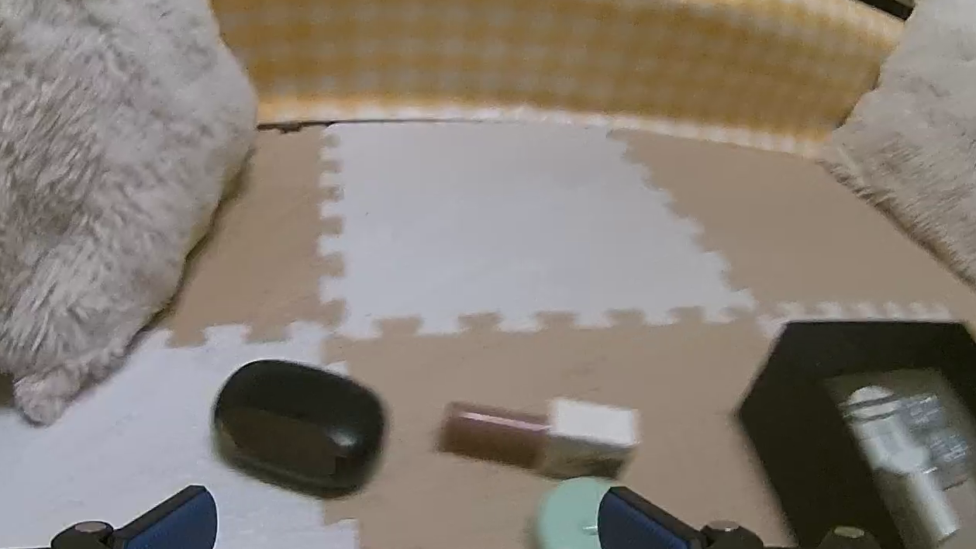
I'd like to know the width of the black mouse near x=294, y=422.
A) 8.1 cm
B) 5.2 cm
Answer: B)
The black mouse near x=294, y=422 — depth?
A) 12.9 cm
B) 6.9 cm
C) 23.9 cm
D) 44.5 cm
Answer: C)
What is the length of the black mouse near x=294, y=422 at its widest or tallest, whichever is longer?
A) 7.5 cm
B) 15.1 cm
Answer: A)
